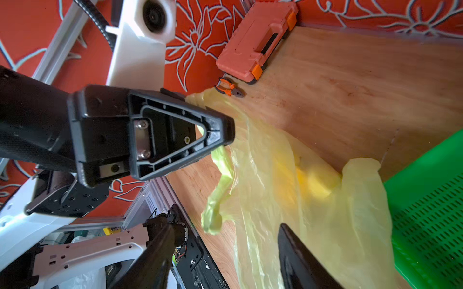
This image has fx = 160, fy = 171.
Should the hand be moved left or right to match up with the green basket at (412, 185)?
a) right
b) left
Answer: a
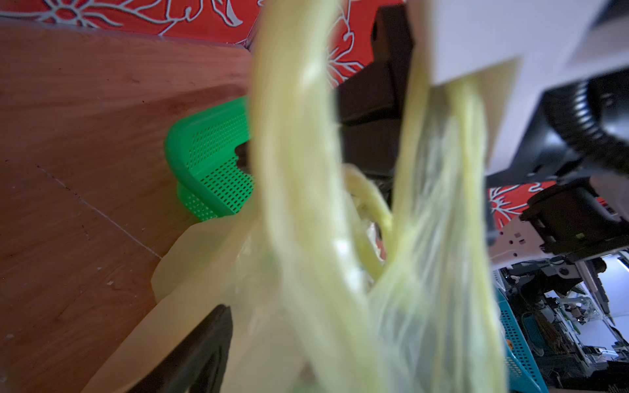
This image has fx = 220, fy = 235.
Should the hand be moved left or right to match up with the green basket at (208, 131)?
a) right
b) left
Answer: b
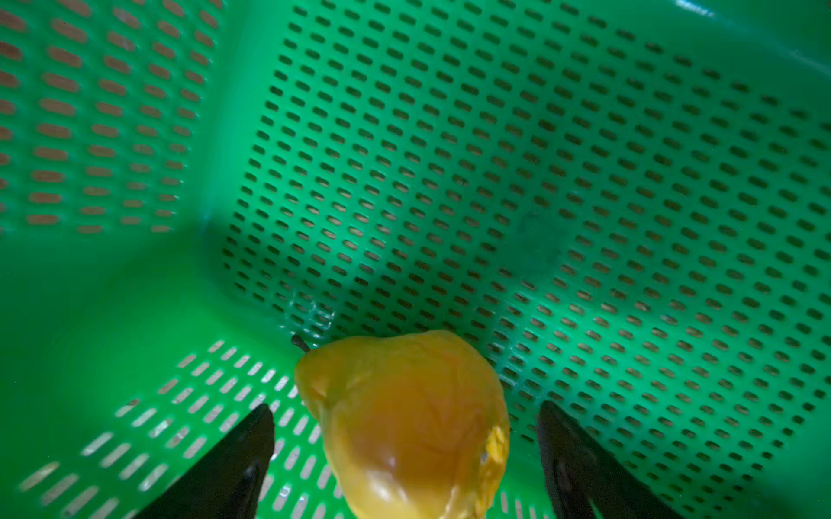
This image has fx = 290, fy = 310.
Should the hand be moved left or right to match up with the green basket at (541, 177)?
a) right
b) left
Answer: a
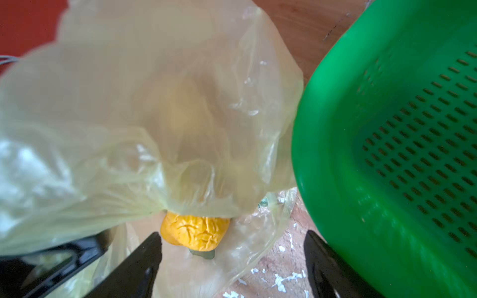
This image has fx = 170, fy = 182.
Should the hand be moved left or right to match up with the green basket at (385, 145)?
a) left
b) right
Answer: b
